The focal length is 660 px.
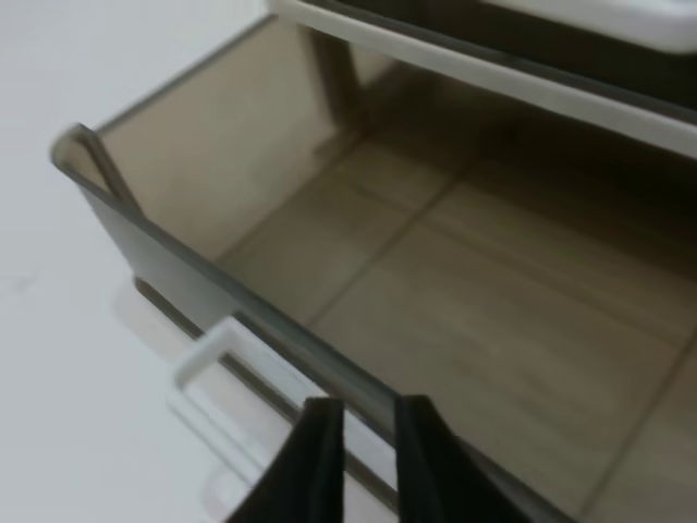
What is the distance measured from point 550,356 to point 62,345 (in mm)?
215

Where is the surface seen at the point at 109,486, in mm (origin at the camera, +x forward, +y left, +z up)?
(258, 93, -86)

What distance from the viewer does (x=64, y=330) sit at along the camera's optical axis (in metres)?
0.31

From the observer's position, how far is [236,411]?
0.27 m

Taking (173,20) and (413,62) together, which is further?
(173,20)

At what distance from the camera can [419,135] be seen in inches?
15.25

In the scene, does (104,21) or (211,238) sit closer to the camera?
(211,238)

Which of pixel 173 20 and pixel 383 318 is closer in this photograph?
pixel 383 318

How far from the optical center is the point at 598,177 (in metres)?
0.34

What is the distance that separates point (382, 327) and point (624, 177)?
151 millimetres

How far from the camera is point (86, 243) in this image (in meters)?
0.34

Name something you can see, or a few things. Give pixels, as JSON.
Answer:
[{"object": "handle", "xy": [212, 376]}]

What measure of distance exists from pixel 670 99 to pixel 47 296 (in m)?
0.28

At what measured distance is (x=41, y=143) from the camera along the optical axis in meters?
0.40

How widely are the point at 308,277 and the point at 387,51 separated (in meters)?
0.11

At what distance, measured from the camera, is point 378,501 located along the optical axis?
9.51 inches

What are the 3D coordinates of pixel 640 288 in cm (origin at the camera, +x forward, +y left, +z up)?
(29.4, -12.7, -1.1)

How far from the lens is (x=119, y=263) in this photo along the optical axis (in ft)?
1.09
